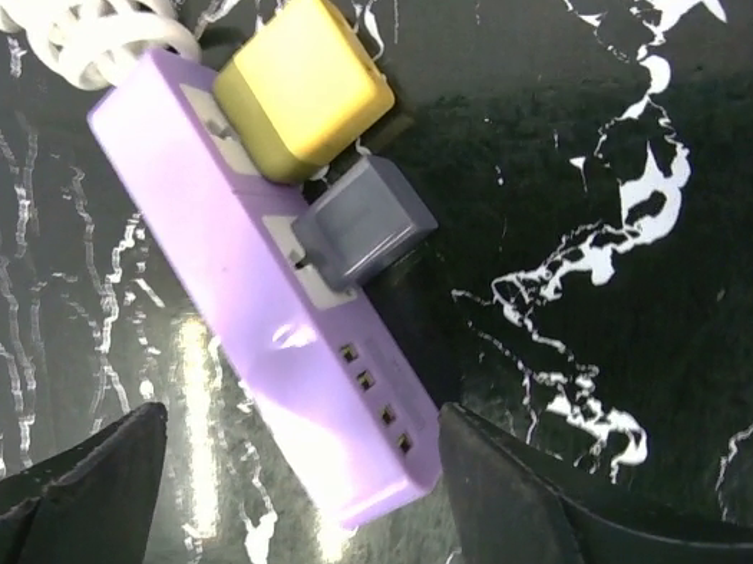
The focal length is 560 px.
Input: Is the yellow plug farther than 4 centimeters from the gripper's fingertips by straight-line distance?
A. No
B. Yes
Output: B. Yes
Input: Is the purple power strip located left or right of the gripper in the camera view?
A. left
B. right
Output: B. right
